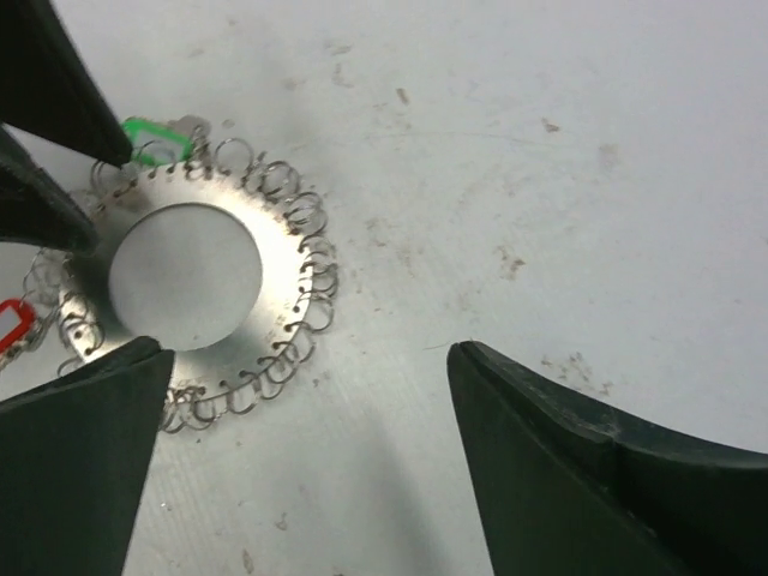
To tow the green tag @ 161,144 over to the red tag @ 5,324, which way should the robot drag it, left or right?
Left.

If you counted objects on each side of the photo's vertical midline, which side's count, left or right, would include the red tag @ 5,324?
Left.

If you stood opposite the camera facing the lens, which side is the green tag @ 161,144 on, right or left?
Right.

